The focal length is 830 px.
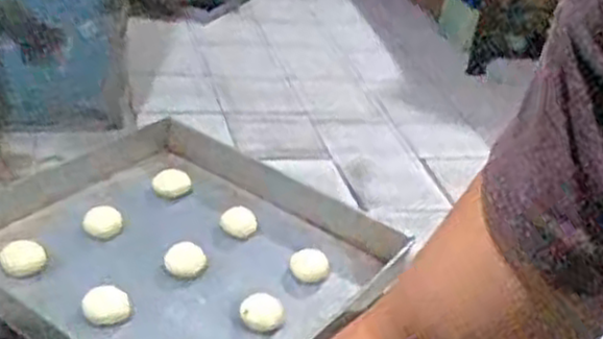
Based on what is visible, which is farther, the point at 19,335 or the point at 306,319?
the point at 306,319

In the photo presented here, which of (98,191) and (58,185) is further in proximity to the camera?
(58,185)

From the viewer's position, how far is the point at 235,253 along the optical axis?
3.774 ft

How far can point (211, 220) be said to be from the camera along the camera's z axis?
1.267 metres

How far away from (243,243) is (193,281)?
0.103 meters

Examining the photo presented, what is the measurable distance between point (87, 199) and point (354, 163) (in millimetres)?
1094

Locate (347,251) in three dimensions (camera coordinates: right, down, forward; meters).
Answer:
(0.063, 0.112, 1.139)

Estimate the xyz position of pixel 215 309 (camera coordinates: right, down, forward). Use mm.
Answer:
(-111, 179, 1070)

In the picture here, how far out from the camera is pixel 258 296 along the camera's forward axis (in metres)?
1.042

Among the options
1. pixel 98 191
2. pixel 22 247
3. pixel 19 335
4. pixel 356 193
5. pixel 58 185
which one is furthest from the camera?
pixel 356 193

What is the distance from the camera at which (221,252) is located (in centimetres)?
114.7

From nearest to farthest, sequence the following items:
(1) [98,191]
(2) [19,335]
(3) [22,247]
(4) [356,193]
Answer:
1. (2) [19,335]
2. (3) [22,247]
3. (1) [98,191]
4. (4) [356,193]

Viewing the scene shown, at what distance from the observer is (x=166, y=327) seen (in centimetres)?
101.1

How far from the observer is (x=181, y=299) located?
1055 millimetres

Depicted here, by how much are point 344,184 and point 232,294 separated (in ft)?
3.760

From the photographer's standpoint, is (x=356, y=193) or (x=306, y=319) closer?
(x=306, y=319)

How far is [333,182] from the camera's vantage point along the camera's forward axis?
7.300ft

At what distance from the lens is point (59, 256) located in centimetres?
110.5

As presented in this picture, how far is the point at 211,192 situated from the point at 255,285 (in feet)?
0.653

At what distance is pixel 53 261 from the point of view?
1101 millimetres

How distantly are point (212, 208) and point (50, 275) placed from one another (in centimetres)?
27.2

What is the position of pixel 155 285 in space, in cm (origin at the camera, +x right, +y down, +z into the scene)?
(-18.6, 14.8, 106.4)
